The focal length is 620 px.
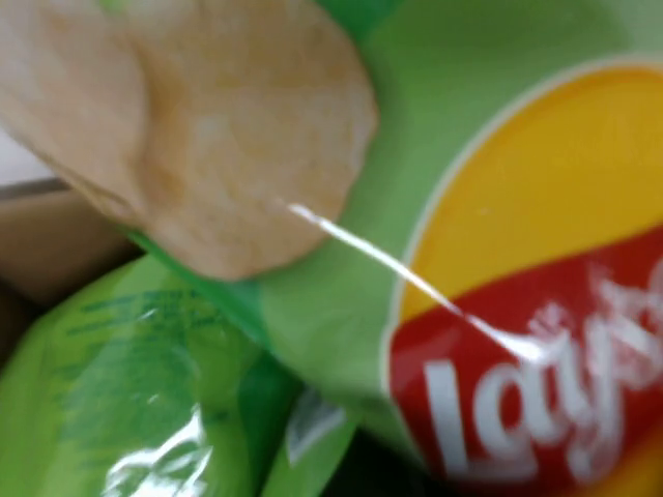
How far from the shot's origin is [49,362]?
21.4cm

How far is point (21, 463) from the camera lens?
0.20m

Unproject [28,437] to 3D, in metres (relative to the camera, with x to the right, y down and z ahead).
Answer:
(-0.097, 0.059, 0.204)

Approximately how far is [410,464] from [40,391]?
169 millimetres

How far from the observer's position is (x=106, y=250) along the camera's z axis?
0.778 ft

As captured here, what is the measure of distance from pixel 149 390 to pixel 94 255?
2.81 inches

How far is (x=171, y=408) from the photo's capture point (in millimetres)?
187

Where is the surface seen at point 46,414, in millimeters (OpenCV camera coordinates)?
(-90, 51, 202)

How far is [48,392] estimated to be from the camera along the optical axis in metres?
0.21

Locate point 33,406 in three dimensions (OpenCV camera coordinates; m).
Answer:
(-0.097, 0.050, 0.209)

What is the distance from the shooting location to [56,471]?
0.619 ft

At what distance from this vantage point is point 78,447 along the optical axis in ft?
0.62

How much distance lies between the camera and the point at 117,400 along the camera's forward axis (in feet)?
0.63

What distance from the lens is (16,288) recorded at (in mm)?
239
